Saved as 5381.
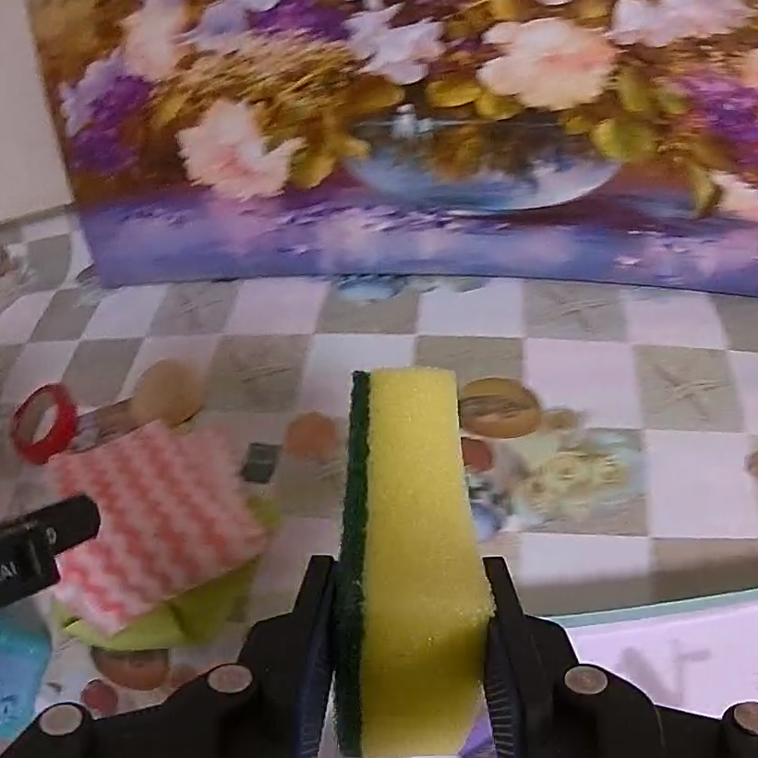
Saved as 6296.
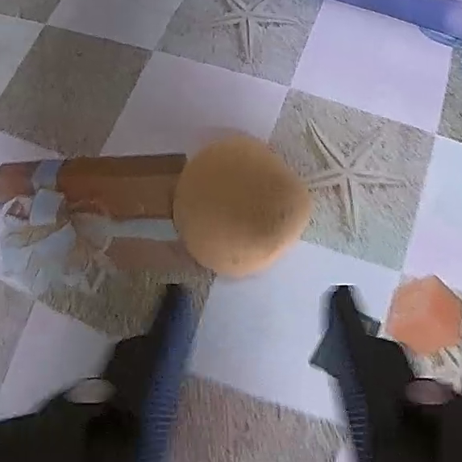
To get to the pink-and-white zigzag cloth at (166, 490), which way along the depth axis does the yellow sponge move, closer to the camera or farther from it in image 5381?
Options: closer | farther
farther

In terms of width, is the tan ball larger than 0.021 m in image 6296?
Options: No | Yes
Yes

